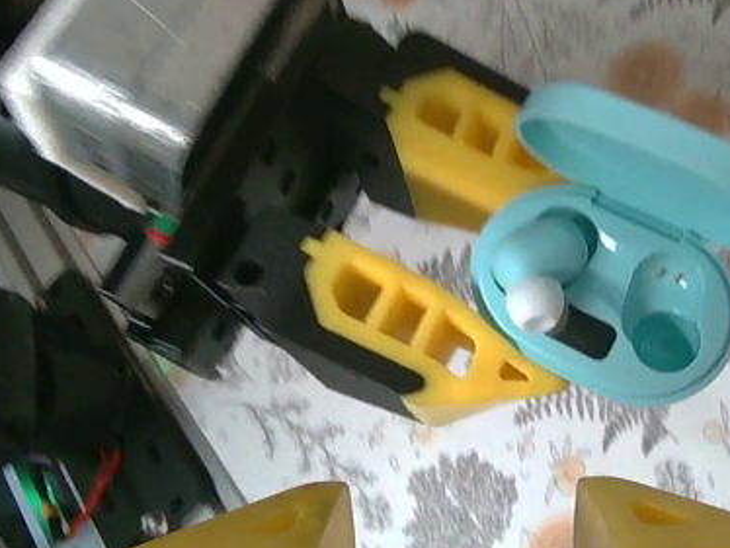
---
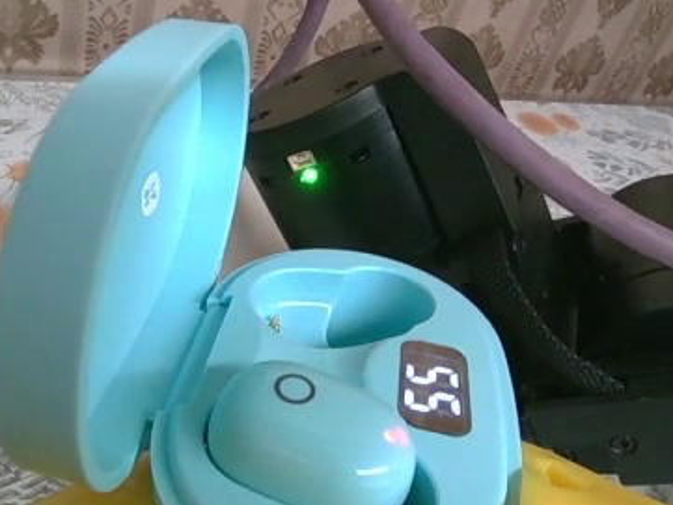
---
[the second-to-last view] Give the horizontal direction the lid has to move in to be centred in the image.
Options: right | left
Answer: left
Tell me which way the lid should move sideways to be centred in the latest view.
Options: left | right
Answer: right
